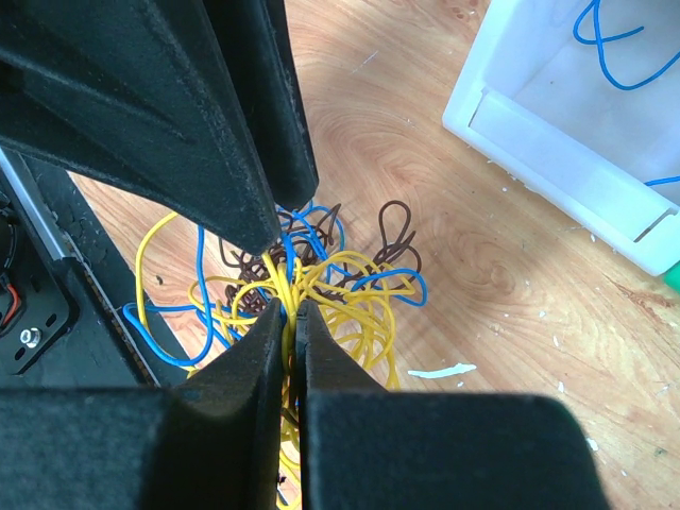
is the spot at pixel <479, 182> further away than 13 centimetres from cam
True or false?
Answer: true
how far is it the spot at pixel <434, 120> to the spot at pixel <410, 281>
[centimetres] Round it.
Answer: approx. 10 centimetres
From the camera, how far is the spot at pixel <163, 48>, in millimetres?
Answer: approx. 80 millimetres
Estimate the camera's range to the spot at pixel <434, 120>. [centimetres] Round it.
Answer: approx. 27 centimetres
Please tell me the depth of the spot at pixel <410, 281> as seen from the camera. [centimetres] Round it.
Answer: approx. 25 centimetres
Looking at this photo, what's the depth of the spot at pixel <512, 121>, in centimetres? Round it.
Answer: approx. 21 centimetres
